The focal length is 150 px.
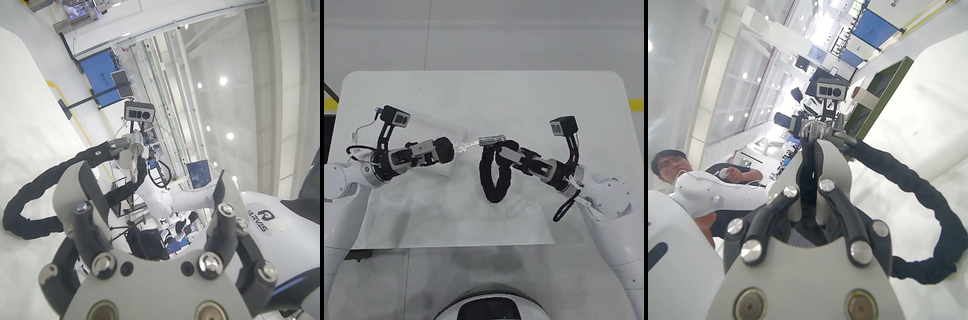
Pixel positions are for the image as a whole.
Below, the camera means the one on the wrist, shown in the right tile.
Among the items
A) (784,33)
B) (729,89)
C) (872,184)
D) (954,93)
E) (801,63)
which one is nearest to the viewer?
(954,93)

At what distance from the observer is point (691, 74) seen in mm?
3269

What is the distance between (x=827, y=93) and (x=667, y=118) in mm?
4578

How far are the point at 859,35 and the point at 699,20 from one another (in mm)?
3963

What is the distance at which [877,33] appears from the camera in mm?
3433

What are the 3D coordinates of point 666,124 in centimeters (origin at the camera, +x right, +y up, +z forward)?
(-345.1, 86.5, 330.2)

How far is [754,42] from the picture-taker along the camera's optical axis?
456.1 cm

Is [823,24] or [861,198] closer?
[861,198]

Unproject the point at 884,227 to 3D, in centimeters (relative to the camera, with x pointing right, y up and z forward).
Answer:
(3.7, -3.3, 7.0)

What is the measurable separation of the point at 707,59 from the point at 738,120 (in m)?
2.784

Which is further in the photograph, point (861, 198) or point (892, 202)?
point (861, 198)

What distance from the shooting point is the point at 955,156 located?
22.8 centimetres

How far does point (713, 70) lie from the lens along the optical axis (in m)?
3.542

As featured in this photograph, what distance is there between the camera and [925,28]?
2166 mm

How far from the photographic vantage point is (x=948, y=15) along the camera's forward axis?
1.704 meters

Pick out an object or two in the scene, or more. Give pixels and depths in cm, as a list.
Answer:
- cylinder (865, 98): 79.3 cm

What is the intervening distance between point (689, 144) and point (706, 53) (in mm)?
2610

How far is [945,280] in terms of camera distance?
179 millimetres
